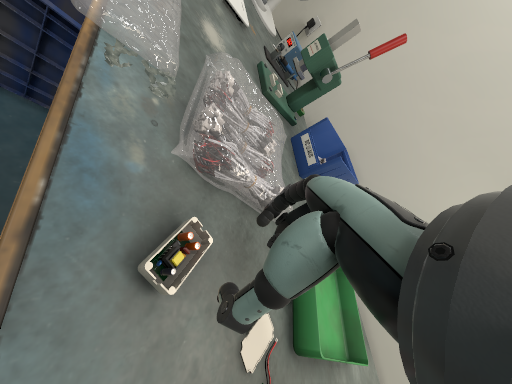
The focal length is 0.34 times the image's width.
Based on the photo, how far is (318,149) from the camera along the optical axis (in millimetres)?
705

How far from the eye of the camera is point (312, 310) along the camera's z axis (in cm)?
29.5

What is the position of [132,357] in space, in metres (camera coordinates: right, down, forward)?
(-0.090, 0.121, 0.139)

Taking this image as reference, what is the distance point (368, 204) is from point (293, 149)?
0.557 meters

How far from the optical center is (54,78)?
2.186ft

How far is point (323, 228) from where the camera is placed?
7.5 centimetres

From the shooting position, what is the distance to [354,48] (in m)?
0.865

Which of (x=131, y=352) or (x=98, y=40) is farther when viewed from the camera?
(x=98, y=40)

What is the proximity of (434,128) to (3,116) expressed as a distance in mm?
1447

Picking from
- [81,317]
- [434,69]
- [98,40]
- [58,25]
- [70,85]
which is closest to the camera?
[81,317]

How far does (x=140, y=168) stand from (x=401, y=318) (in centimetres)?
21.5

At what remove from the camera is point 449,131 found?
59.6cm

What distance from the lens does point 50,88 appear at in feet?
2.284

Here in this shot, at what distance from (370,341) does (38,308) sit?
0.784 metres

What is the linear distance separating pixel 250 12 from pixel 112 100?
0.841 m

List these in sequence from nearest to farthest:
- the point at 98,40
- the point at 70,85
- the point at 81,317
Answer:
the point at 81,317 → the point at 70,85 → the point at 98,40

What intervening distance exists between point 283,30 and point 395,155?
1.073m

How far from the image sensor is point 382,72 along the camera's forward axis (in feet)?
2.506

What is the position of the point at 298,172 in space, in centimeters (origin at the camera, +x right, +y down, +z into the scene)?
(12.7, -5.8, 57.3)

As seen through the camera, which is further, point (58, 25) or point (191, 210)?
point (58, 25)

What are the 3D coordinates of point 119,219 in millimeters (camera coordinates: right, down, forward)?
(-115, 23, 162)

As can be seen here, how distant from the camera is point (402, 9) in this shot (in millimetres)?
775
